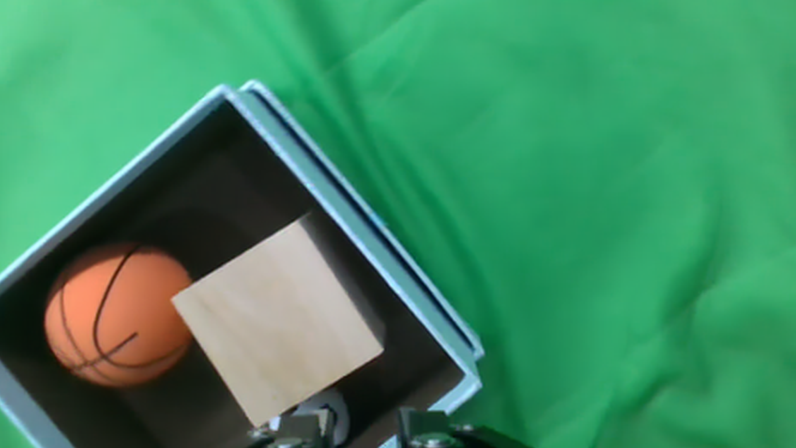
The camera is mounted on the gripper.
Give the orange basketball's coordinates in the camera frame, in m, with axes x forward, y left, z up.
Answer:
(0.301, 0.100, -0.046)
